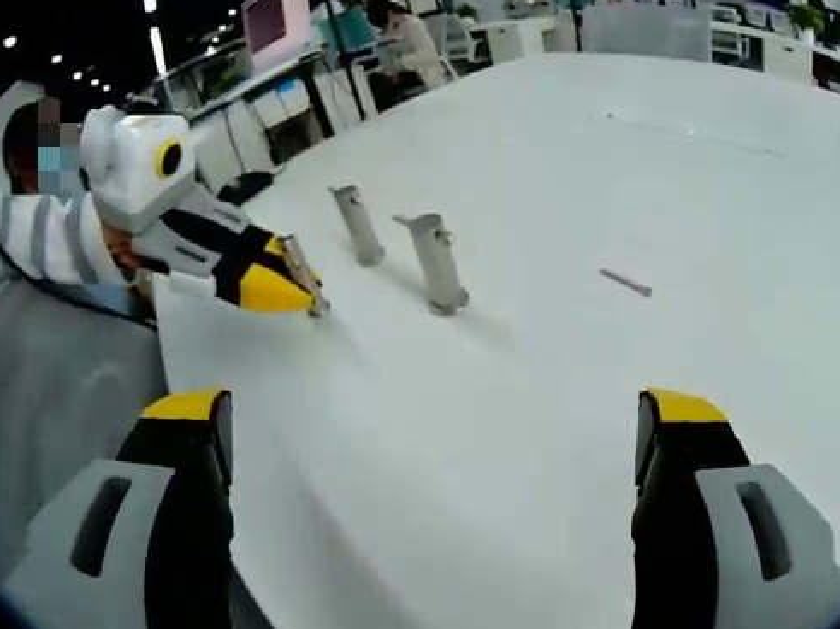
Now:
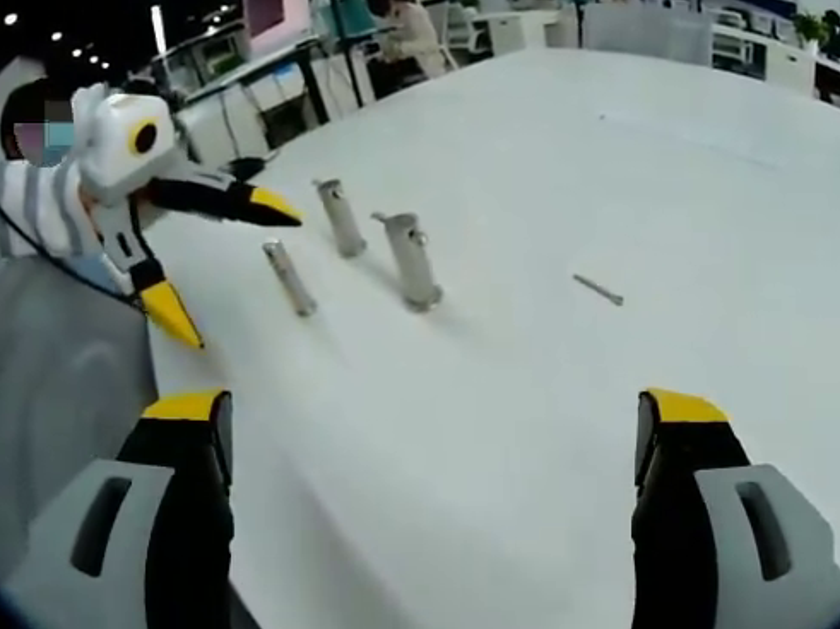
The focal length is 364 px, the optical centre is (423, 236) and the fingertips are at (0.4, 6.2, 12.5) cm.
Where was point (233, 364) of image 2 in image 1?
[249, 374]
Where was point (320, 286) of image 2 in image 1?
[339, 294]
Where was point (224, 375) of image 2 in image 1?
[235, 381]
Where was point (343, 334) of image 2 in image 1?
[362, 339]
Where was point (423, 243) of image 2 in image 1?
[449, 242]
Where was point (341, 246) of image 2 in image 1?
[359, 254]
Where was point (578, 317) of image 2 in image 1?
[602, 314]
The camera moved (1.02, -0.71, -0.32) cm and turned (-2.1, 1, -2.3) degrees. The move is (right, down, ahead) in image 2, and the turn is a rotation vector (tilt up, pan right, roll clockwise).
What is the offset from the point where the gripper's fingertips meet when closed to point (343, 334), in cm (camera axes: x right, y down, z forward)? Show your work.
Same point in image 1: (362, 339)
Lens distortion: too large to triangulate
Estimated depth ~ 23.3 cm
Right of the camera ~ -5.4 cm
Down from the camera ~ 6.5 cm
From the fingertips = (right, down, depth) - fingertips = (-5.4, 6.5, 23.3) - (0.4, 6.2, 12.5) = (-5.8, 0.3, 10.8) cm
Would the fingertips close on that exact spot? no
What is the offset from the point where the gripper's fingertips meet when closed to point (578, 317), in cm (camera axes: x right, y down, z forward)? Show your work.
Same point in image 1: (602, 314)
Lens distortion: too large to triangulate
Estimated depth ~ 20.1 cm
Right of the camera ~ 9.3 cm
Down from the camera ~ 4.9 cm
From the fingertips = (right, down, depth) - fingertips = (9.3, 4.9, 20.1) - (0.4, 6.2, 12.5) = (8.9, -1.3, 7.6) cm
Would the fingertips close on that exact spot? no
